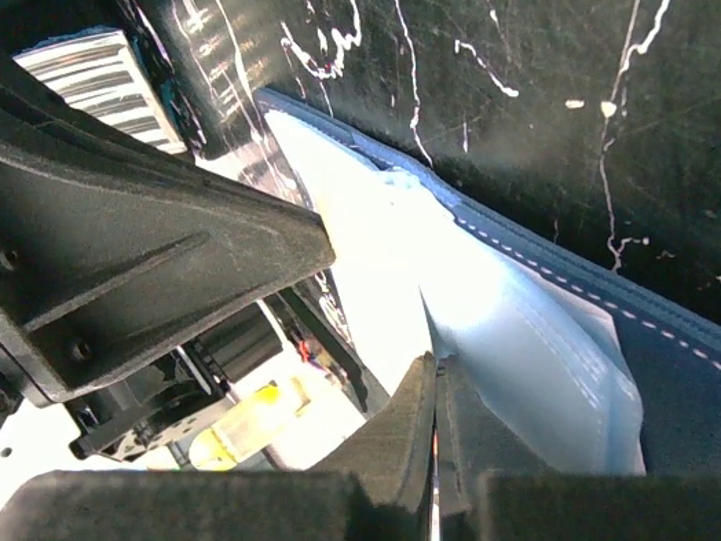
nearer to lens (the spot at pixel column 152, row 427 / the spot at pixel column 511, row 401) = The spot at pixel column 511, row 401.
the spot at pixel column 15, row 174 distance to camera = 152 mm.
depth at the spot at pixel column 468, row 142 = 99 mm.
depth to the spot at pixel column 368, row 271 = 159 mm.
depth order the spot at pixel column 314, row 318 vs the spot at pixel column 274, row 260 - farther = The spot at pixel column 314, row 318.
